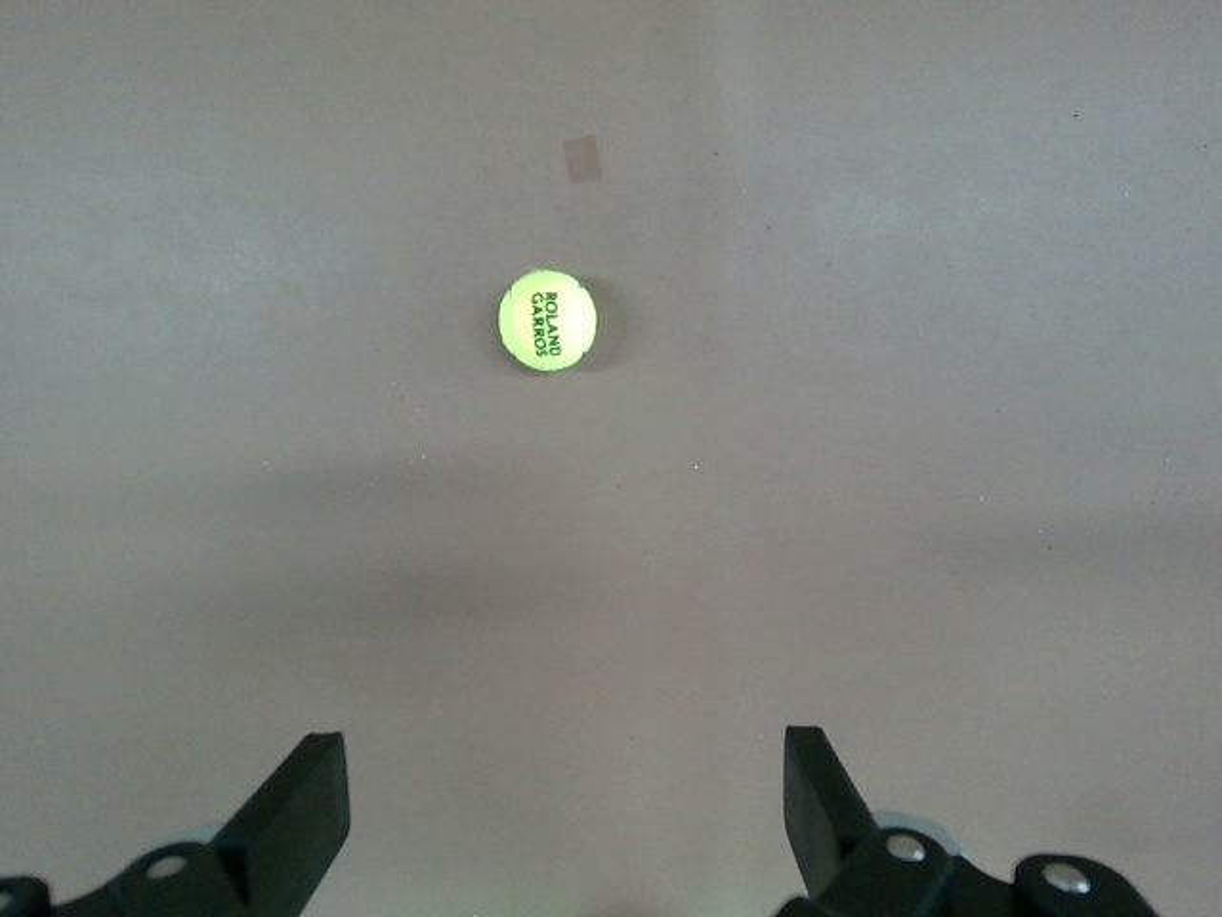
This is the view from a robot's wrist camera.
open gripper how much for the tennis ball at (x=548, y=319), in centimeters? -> 6.5 centimeters
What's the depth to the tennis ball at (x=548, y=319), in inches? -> It's 19.5 inches away.
